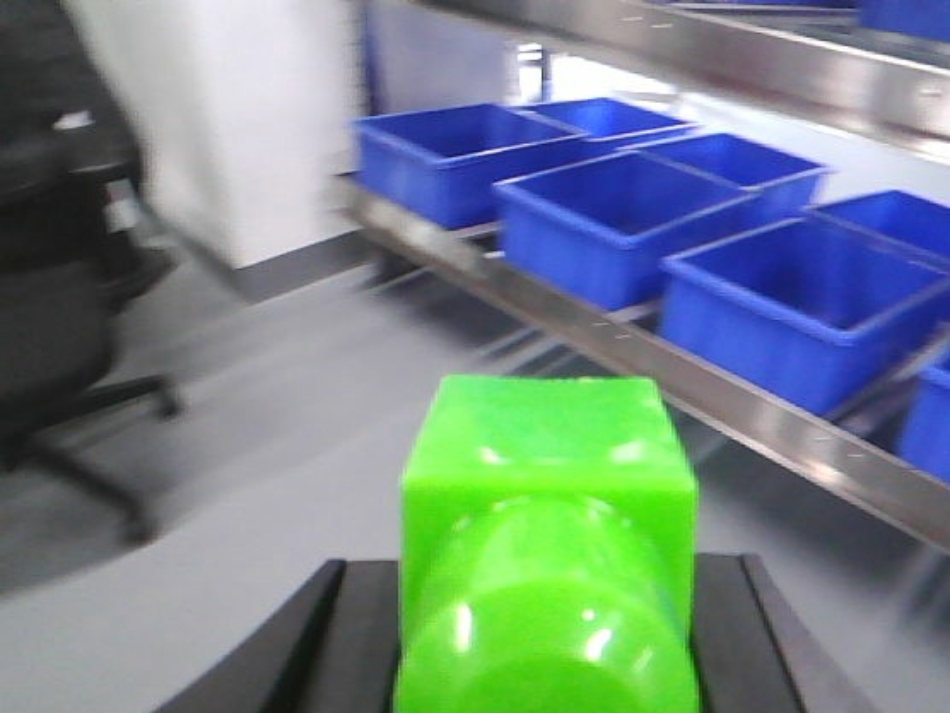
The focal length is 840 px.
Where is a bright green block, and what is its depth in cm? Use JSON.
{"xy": [544, 688], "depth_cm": 8.3}
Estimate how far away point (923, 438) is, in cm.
107.2
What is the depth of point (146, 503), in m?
1.734
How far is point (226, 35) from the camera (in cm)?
183.4
